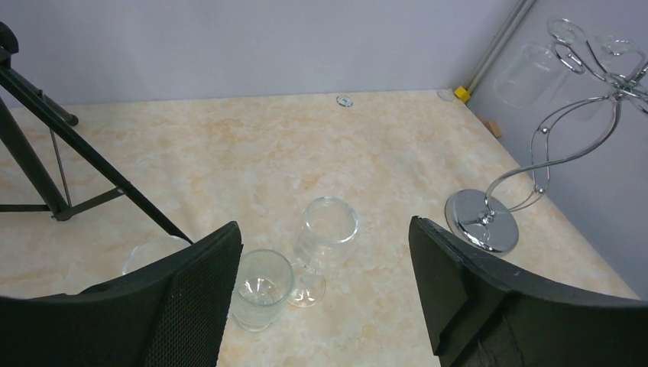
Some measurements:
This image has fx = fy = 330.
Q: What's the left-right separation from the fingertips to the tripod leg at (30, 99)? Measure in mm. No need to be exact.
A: left: 265 mm
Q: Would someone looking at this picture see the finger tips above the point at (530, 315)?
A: yes
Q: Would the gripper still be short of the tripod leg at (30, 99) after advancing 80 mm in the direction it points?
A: yes
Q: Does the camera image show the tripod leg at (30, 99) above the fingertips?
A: yes
